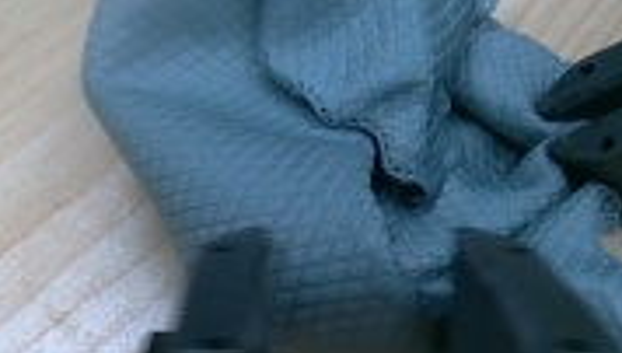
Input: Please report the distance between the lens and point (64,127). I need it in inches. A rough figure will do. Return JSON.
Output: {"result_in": 7}
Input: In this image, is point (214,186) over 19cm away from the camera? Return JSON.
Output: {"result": false}
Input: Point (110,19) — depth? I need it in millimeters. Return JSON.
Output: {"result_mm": 126}
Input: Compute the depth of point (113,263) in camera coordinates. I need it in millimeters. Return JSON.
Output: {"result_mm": 150}
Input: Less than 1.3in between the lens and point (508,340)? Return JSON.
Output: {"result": false}
